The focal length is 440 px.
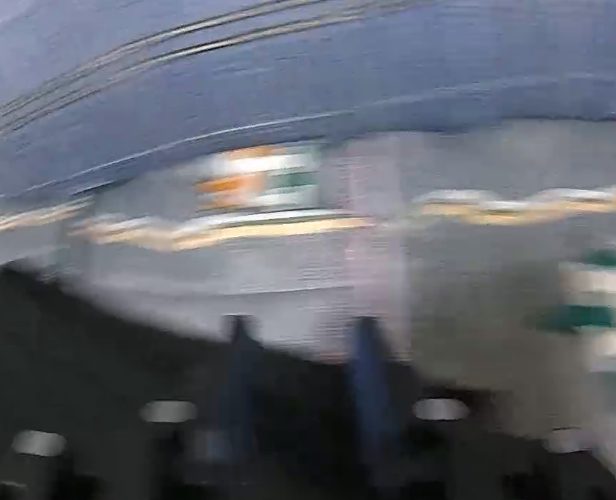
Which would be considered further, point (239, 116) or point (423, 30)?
point (239, 116)

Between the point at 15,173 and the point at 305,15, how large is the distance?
28.6 cm

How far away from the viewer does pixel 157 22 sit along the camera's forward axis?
0.247 m

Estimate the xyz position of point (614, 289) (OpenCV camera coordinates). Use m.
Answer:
(0.152, 0.023, 0.177)

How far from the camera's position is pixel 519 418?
159 mm

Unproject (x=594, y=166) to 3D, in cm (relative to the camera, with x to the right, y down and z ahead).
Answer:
(17.4, -4.6, 21.9)

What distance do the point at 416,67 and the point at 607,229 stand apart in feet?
0.525

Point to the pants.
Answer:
(16,399)

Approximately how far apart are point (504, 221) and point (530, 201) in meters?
0.023

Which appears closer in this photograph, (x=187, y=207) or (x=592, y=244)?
(x=592, y=244)

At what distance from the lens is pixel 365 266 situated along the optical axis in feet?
0.691

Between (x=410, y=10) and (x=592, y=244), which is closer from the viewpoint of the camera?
(x=592, y=244)

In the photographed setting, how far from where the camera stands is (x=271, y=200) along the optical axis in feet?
0.800

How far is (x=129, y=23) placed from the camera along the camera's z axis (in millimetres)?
246

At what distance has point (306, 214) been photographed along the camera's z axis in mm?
233

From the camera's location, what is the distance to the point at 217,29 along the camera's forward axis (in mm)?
252

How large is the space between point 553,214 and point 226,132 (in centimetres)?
22.6

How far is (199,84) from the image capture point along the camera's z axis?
27.8 cm
